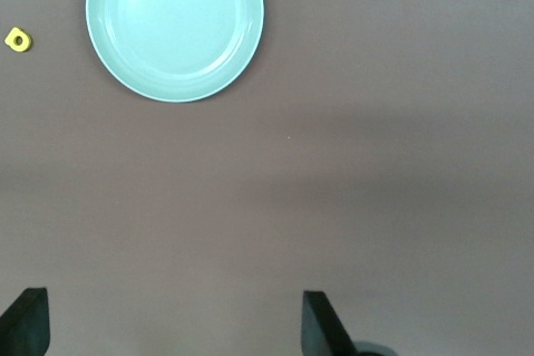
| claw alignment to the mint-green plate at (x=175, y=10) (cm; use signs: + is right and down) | -2.3, -17.3 |
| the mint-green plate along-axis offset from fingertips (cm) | 35.8 |
